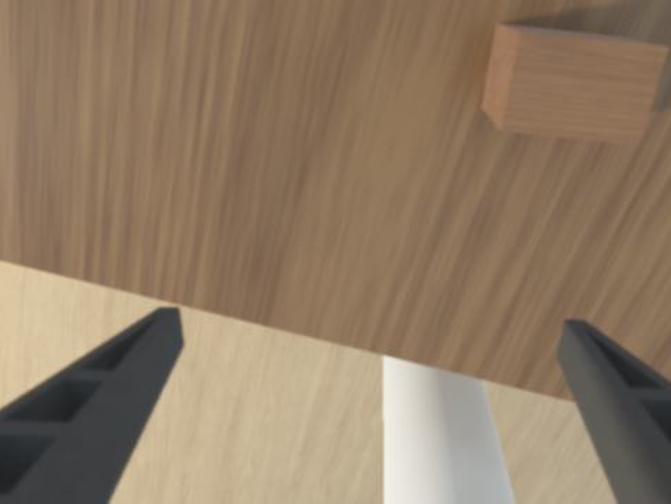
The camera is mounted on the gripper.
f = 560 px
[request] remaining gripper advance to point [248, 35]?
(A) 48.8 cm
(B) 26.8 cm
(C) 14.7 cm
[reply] (C)
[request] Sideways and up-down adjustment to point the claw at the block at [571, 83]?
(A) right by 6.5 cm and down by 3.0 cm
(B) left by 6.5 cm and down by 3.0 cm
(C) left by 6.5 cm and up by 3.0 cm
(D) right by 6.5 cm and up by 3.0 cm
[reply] (D)
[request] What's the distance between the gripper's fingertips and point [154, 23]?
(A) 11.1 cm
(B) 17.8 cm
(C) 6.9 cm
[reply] (B)
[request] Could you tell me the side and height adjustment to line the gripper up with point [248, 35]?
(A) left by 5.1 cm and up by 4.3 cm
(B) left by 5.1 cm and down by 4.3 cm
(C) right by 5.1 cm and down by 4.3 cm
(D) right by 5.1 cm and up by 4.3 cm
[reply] (A)
